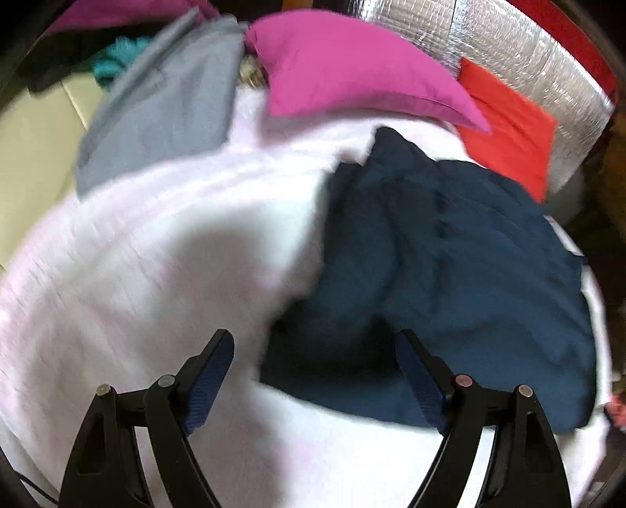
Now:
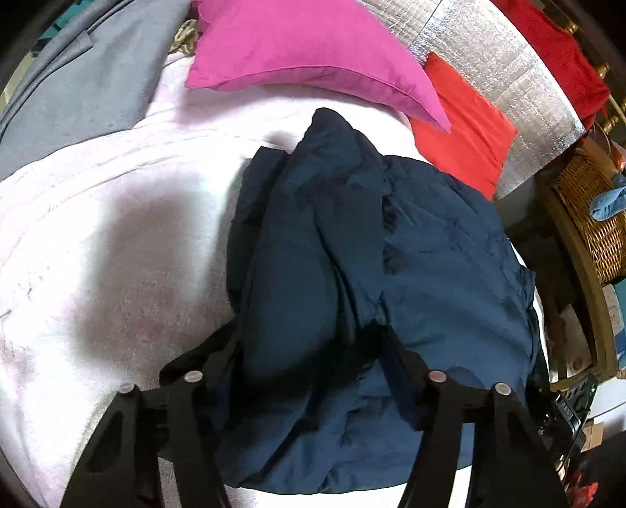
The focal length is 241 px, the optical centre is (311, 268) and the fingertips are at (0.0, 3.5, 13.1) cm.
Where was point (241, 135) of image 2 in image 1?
[317, 152]
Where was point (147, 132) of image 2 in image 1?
[234, 152]
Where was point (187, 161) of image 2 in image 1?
[279, 173]
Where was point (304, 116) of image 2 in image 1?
[366, 134]
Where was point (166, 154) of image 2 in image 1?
[260, 168]
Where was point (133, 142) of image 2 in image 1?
[224, 160]
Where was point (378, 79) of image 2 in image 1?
[419, 96]
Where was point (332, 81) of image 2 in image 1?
[383, 103]
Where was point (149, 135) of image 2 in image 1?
[237, 154]
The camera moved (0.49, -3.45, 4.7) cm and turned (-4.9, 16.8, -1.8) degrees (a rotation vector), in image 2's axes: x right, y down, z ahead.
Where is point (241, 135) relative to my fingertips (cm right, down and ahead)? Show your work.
Same point in image 1: (317, 152)
Lens distortion: too large to triangulate
Estimated depth ≈ 23.0 cm
Right of the camera ≈ -7.8 cm
Down from the camera ≈ -14.7 cm
Offset = (right, down, depth) − fingertips = (-7.8, -14.7, 23.0) − (0.0, 3.5, 13.1) = (-7.8, -18.2, 9.9) cm
Would closing now pinch that exact spot? no
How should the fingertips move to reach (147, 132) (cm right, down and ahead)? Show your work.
Same point in image 1: (234, 152)
Lens distortion: too large to triangulate
Estimated depth ≈ 18.8 cm
Right of the camera ≈ -18.3 cm
Down from the camera ≈ -15.1 cm
Offset = (right, down, depth) − fingertips = (-18.3, -15.1, 18.8) − (0.0, 3.5, 13.1) = (-18.3, -18.6, 5.7) cm
Would closing now pinch that exact spot? no
